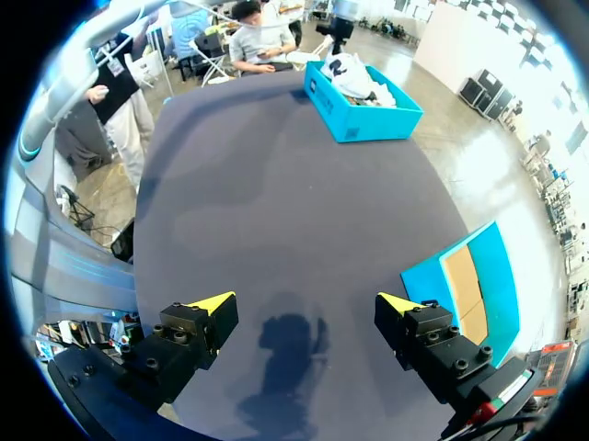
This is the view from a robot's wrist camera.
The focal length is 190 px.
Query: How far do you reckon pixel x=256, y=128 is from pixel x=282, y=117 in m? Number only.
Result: 0.100
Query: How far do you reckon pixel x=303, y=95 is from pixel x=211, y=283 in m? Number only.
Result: 0.729
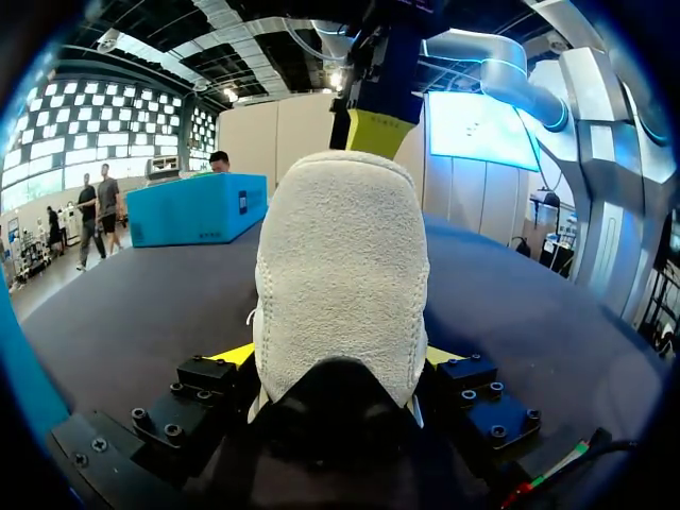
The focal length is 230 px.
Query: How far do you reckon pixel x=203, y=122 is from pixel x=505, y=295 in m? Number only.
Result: 7.183
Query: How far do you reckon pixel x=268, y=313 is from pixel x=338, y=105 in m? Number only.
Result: 0.172
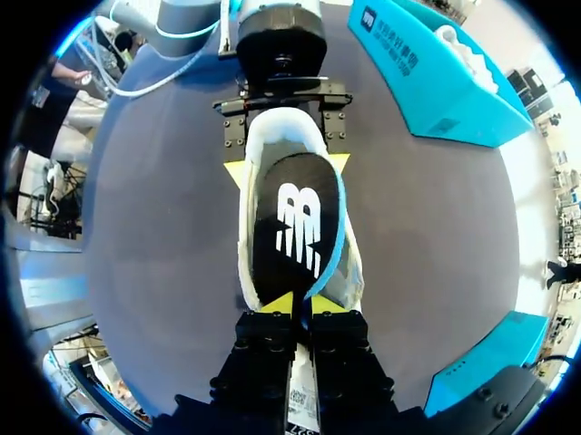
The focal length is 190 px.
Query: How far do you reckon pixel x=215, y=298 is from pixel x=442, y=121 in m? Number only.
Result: 0.369
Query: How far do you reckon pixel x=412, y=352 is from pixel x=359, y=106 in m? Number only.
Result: 0.369
